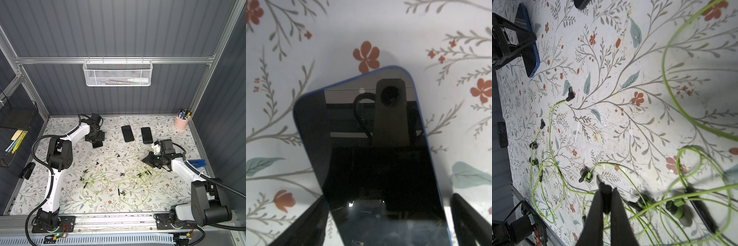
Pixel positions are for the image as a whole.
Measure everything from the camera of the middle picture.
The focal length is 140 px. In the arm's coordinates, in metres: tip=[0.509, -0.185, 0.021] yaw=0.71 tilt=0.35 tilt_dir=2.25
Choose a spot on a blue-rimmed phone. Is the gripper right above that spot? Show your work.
Blue-rimmed phone: pixel (373, 149)
Spot straight below the gripper: (388, 201)
Offset right in the image: about -0.010 m
Offset up in the image: about 0.035 m
Image right, in the arm's axes = (cos(yaw), sin(yaw)) = (cos(0.71), sin(0.71)) = (0.758, 0.652)
Image up, in the arm's axes = (-sin(yaw), cos(yaw)) = (-0.652, 0.758)
Move = offset right * image right + offset up * image up = -0.010 * (0.758, 0.652) + 0.035 * (-0.652, 0.758) = (-0.030, 0.020) m
New position = tip + move = (0.509, -0.185) + (-0.030, 0.020) = (0.479, -0.165) m
Distance to move = sqrt((-0.030)^2 + 0.020^2) = 0.036 m
Lined up (within 0.02 m)? 0.036 >= 0.02, so no
